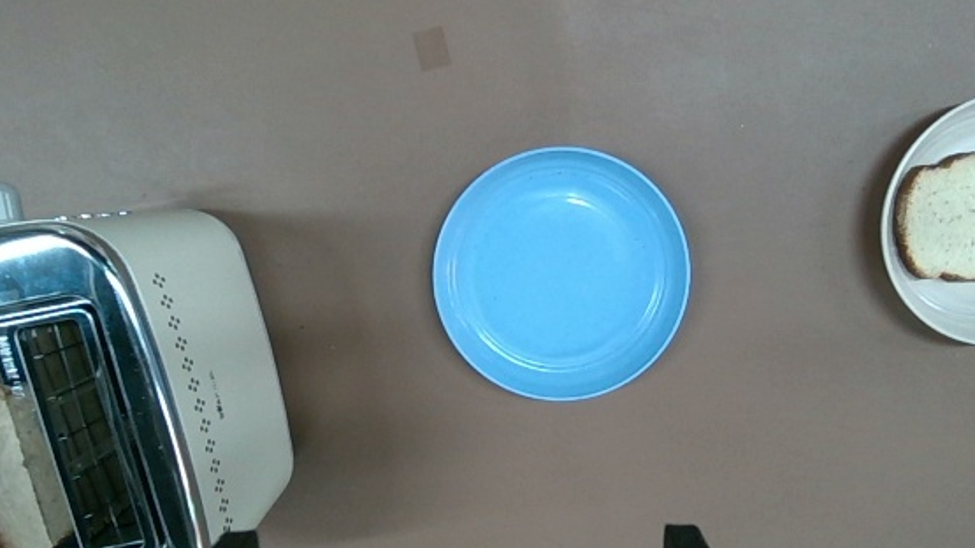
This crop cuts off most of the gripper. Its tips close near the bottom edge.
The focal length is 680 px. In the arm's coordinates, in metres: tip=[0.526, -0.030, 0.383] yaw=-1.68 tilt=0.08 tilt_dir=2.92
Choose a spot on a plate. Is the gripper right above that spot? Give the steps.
Plate: pixel (561, 255)
Spot straight below the gripper: (501, 283)
Gap right in the picture ≈ 0.048 m
Gap up in the picture ≈ 0.021 m
Picture right, in the arm's axes = (cos(yaw), sin(yaw)) = (cos(-1.68), sin(-1.68)) = (-0.109, -0.994)
Picture up, in the arm's axes = (-sin(yaw), cos(yaw)) = (0.994, -0.109)
Move = gap right · picture right + gap up · picture up = 0.048 · (-0.109, -0.994) + 0.021 · (0.994, -0.109) = (0.016, -0.050) m
Target = tip + move = (0.526, -0.030) + (0.016, -0.050) = (0.542, -0.080) m
Distance to move = √(0.016² + (-0.050)²) = 0.052 m
Lined up (within 0.02 m)? 0.052 ≥ 0.02, so no
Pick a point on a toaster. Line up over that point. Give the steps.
Toaster: pixel (120, 320)
Spot straight below the gripper: (501, 283)
Gap right in the picture ≈ -0.205 m
Gap up in the picture ≈ 0.013 m (as if seen from straight overhead; perspective puts the point's pixel below the landing spot)
Picture right, in the arm's axes = (cos(yaw), sin(yaw)) = (cos(-1.68), sin(-1.68)) = (-0.109, -0.994)
Picture up, in the arm's axes = (-sin(yaw), cos(yaw)) = (0.994, -0.109)
Move = gap right · picture right + gap up · picture up = -0.205 · (-0.109, -0.994) + 0.013 · (0.994, -0.109) = (0.035, 0.202) m
Target = tip + move = (0.526, -0.030) + (0.035, 0.202) = (0.561, 0.172) m
Distance to move = √(0.035² + 0.202²) = 0.205 m
Lined up to begin with (within 0.02 m)? 0.205 ≥ 0.02, so no
